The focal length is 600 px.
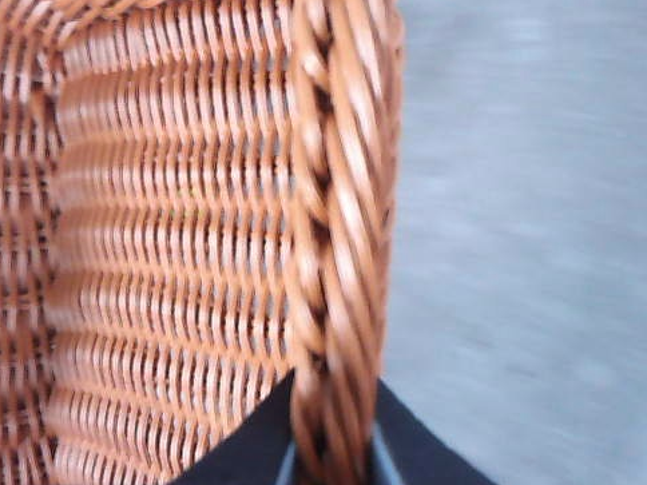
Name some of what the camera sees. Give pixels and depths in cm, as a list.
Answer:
- basket [334,183]: 9.5 cm

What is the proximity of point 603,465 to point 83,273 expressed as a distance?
0.810ft

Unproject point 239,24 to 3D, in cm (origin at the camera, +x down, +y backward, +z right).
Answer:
(-7.3, -20.6, -2.8)

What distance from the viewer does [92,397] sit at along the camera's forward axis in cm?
24.0

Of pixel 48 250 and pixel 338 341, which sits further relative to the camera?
pixel 48 250

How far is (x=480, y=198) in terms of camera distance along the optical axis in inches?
12.10

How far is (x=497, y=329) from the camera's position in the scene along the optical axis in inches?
11.67

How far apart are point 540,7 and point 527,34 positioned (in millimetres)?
15

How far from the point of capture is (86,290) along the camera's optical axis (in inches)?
9.85

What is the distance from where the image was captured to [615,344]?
0.279 metres

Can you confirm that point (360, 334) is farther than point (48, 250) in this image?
No

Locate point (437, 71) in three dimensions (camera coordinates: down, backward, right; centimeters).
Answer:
(-9.1, -32.4, 6.1)

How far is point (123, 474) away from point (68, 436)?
36 mm

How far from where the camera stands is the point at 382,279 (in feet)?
0.315

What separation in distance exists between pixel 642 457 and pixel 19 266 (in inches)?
11.36

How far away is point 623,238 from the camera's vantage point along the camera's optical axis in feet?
0.933

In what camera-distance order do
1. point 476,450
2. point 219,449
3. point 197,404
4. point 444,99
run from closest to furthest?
point 219,449 → point 197,404 → point 476,450 → point 444,99

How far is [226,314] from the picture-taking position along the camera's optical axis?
203 mm
